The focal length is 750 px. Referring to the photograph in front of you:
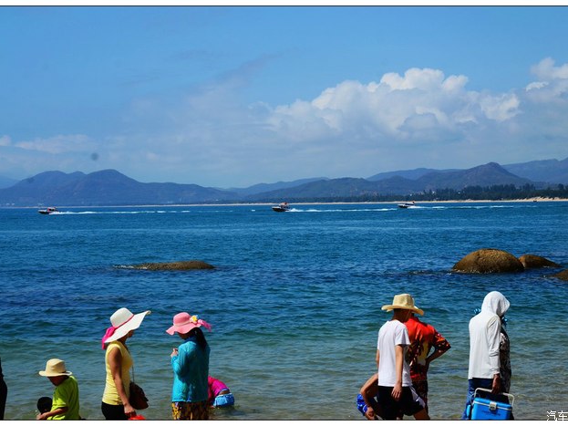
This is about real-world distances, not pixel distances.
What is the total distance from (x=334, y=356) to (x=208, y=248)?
49.8 meters

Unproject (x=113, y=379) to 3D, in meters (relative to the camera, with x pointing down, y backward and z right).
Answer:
(1.62, -7.24, -1.65)

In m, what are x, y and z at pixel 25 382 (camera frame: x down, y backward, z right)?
(3.08, -13.51, -4.68)

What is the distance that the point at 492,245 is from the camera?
199 ft

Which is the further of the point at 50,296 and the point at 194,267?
the point at 194,267

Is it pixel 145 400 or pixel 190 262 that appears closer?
pixel 145 400

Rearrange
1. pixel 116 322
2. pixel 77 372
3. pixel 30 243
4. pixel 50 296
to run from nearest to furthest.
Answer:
pixel 116 322 < pixel 77 372 < pixel 50 296 < pixel 30 243

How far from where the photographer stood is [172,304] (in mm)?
25130

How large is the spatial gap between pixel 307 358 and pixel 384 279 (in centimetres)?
1769

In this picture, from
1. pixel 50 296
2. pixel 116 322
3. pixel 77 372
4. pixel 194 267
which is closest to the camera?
pixel 116 322

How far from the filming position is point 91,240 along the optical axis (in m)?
76.8

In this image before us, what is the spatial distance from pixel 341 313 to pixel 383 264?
19176 mm

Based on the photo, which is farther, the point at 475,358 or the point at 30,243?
the point at 30,243

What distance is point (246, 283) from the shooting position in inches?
1260

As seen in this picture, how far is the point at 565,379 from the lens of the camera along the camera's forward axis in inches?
510

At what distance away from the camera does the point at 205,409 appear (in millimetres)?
7960

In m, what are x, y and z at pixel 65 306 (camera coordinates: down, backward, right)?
(3.03, -24.06, -7.06)

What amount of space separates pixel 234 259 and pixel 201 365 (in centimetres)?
4056

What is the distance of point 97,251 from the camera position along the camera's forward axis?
5924cm

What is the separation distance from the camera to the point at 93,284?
3237 centimetres

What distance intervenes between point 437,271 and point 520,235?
3926cm

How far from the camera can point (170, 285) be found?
3012 centimetres

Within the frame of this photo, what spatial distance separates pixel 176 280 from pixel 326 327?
537 inches
